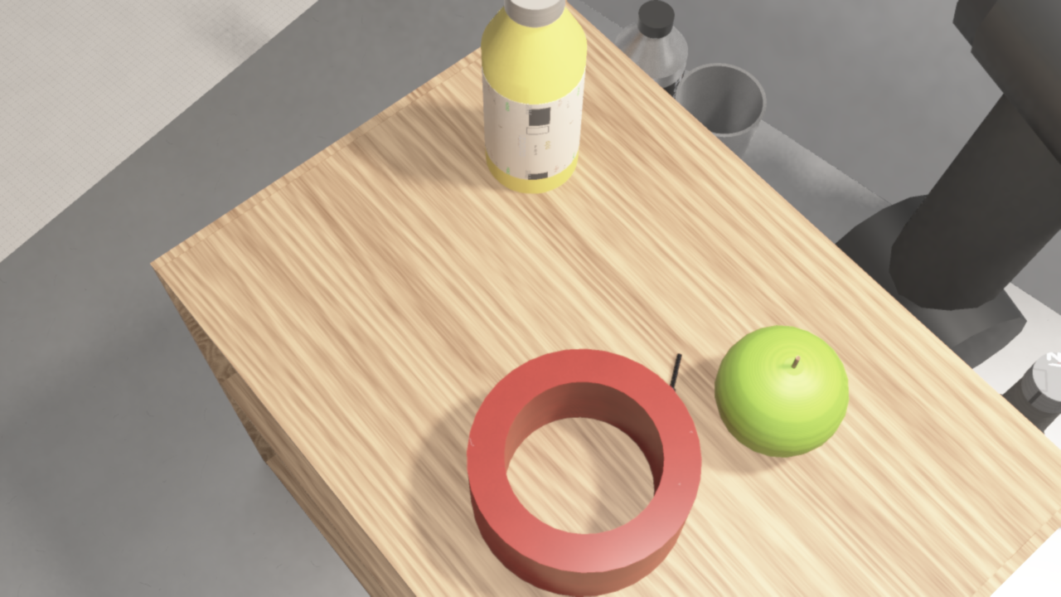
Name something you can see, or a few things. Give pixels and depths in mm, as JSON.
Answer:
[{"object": "bottle", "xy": [532, 94], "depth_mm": 599}]

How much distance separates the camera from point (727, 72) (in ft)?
3.282

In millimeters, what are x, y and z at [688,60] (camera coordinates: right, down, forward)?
(172, -260, 1288)

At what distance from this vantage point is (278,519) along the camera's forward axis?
0.927m

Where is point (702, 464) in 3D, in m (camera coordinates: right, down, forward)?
(0.089, 0.086, 0.609)

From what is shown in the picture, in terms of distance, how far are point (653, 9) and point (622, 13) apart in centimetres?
34.1

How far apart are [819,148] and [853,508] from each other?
709 mm

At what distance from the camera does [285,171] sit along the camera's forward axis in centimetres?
107.5

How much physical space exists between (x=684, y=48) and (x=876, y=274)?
288 millimetres

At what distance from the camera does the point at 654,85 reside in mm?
719

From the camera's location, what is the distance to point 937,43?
102.7 centimetres

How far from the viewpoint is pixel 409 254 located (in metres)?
0.664

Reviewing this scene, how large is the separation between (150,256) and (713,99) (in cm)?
51.1

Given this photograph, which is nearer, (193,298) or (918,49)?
(193,298)

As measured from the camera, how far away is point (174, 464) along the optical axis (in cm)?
94.7

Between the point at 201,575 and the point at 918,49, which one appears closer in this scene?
the point at 201,575

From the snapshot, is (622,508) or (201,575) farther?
(201,575)

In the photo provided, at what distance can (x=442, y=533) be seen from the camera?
0.591 metres
